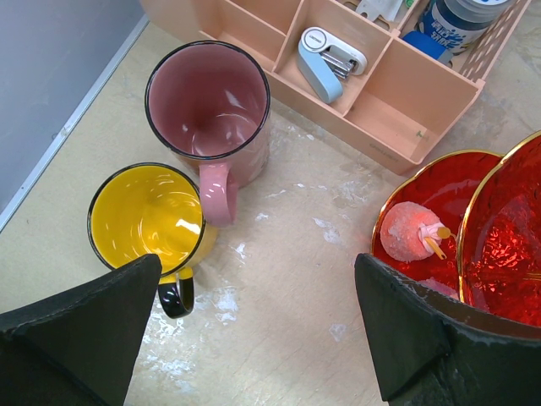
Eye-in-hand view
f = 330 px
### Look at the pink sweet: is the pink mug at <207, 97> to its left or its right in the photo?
left

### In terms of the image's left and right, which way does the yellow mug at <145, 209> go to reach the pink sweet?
right

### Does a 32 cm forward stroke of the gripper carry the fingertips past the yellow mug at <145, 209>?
yep

